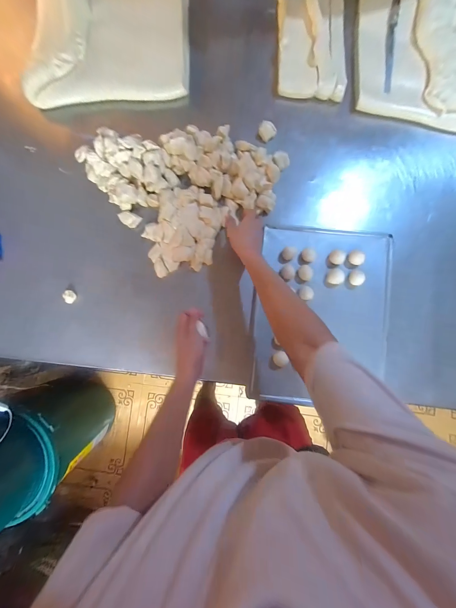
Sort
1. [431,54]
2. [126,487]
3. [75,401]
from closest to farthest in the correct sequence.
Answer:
[126,487] → [431,54] → [75,401]

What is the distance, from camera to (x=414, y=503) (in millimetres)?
187

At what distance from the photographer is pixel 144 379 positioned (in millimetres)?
1449

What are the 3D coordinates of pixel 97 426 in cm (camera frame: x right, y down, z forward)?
(-72.4, 67.9, 128.1)

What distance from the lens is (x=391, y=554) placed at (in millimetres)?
173

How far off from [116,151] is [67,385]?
113.4 centimetres

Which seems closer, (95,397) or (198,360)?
(198,360)

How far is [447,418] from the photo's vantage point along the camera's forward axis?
131.6 centimetres

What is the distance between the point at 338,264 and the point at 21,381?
54.39 inches

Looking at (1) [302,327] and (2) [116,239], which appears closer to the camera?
(1) [302,327]

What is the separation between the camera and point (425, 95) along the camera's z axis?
1.928 ft

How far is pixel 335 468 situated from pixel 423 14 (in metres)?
1.06

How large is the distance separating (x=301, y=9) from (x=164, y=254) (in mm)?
730

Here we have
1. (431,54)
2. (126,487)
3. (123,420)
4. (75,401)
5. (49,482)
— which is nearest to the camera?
(126,487)

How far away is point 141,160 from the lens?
0.59 metres

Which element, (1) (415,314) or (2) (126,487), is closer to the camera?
(2) (126,487)

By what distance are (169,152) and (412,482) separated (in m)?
0.74

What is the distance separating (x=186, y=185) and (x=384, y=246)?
0.55m

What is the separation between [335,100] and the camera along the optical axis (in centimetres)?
60.9

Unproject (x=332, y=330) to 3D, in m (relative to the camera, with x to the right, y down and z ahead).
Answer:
(0.268, 0.068, 0.592)

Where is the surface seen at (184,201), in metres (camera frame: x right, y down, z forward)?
(-0.112, -0.263, 0.594)

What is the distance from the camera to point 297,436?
57.1cm

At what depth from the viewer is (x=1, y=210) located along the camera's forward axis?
25.99 inches
